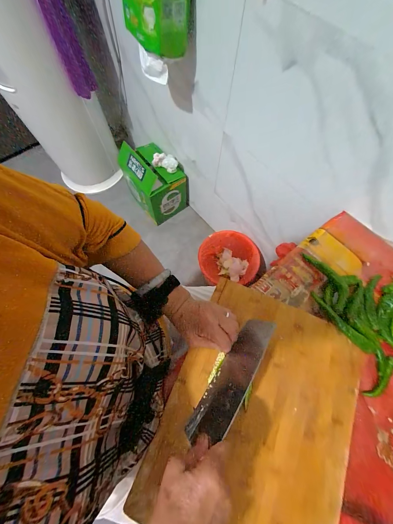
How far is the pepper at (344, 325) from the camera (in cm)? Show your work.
Edge pixels: (312, 296), (378, 347)
Actual size ≈ 16.2 cm
Size in pixels = sqrt((378 - 312)^2 + (347 - 296)^2) = 83 px
Focal length ≈ 200 px
Distance = focal length * actual size / size in pixels = 200 * 16.2 / 83 = 39.0 cm
